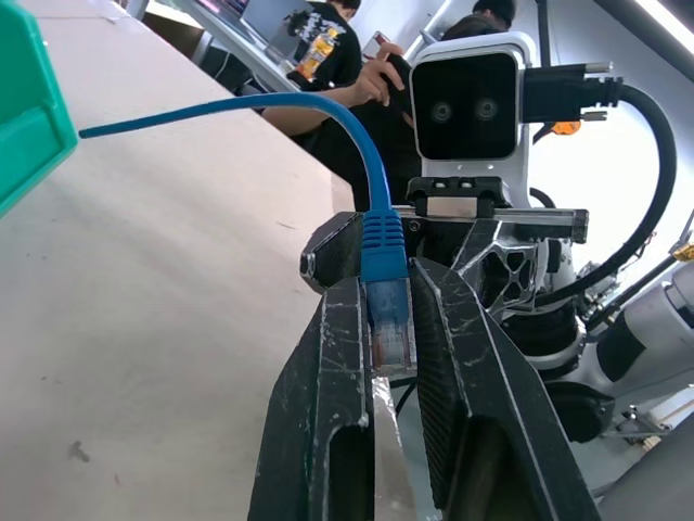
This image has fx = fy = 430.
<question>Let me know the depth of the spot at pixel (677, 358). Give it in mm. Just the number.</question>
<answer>256</answer>
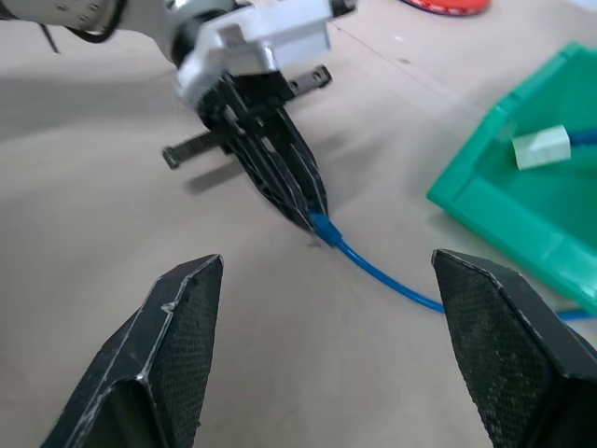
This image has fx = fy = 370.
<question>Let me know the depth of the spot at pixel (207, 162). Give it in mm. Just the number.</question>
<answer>256</answer>
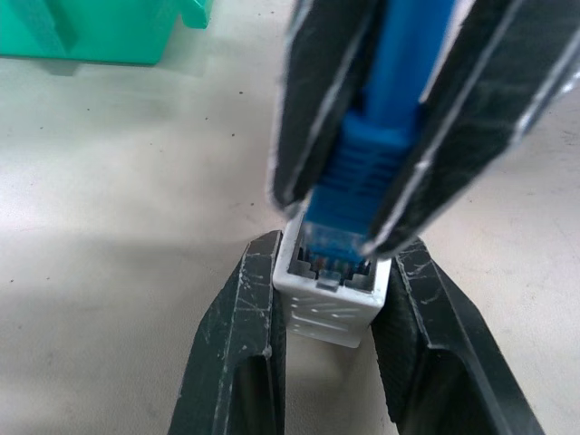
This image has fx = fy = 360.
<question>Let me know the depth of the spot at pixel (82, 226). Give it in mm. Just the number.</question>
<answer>104</answer>
